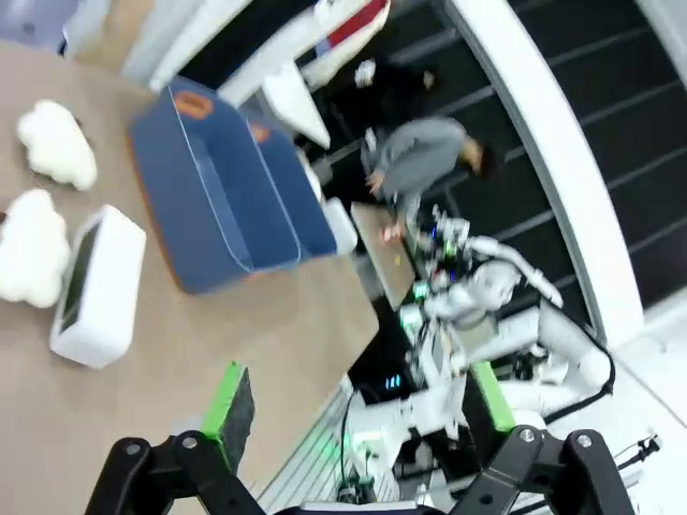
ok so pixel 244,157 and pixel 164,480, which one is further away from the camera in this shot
Pixel 244,157.
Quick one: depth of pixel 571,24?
135.2 in.
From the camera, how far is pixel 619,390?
113.6 in.
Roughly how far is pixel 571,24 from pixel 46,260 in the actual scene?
205.1 in.
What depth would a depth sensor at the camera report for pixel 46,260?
9.8 in.
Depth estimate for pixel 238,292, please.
22.5 in.
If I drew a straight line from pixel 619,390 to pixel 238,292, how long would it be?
149.5 in.
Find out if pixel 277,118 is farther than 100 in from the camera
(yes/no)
No.
